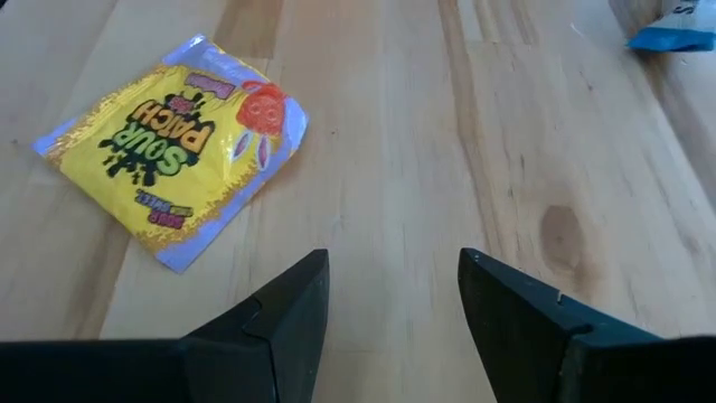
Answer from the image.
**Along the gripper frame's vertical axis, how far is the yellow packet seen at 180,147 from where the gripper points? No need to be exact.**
In gripper coordinates, the vertical correction needed to align with the yellow packet seen at 180,147 is 3 centimeters up.

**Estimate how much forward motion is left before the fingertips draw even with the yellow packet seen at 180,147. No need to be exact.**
Still 3 centimeters.

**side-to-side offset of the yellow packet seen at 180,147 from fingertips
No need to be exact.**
7 centimeters to the left to line up with the yellow packet seen at 180,147.

